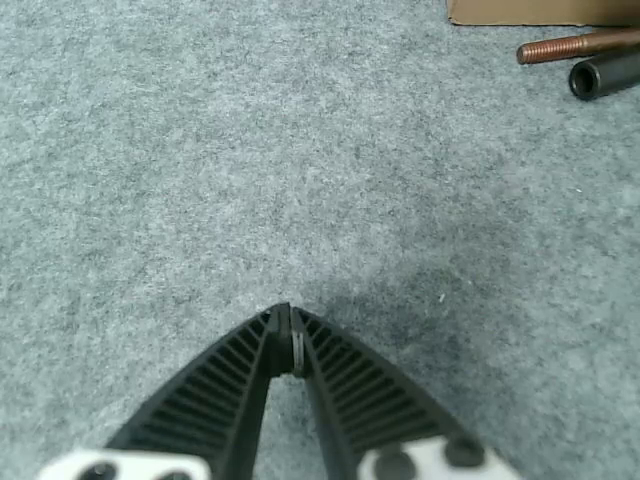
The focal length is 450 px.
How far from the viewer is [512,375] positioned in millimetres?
163

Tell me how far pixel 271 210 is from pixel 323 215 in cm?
2.2

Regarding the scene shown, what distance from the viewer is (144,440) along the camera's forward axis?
0.08 meters

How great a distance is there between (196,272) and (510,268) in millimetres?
126

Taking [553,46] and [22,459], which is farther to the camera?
[553,46]

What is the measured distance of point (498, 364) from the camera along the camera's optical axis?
165 mm

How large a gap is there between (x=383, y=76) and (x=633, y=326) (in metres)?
0.15

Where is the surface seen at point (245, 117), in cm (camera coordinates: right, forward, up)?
(-3.5, 21.5, 5.8)

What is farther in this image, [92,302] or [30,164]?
[30,164]

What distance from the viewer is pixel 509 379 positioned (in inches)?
6.40

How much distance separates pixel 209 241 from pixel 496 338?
0.12m

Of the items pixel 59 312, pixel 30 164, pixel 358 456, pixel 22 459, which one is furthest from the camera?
pixel 30 164

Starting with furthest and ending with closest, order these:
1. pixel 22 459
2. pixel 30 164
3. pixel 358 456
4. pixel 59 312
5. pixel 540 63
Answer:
1. pixel 540 63
2. pixel 30 164
3. pixel 59 312
4. pixel 22 459
5. pixel 358 456

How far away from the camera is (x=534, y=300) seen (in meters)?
0.17

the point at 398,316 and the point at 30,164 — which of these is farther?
the point at 30,164

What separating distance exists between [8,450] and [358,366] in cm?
13.6

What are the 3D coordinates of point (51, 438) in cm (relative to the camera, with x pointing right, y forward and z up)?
(-9.3, 15.7, -6.9)

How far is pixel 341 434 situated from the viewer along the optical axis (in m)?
0.08

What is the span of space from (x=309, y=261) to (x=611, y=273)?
12.0 centimetres

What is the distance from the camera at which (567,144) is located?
20.5cm

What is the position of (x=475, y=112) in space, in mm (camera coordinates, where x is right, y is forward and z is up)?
(74, 213, 60)

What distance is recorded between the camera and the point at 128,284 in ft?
0.59

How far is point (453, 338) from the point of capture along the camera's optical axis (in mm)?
169
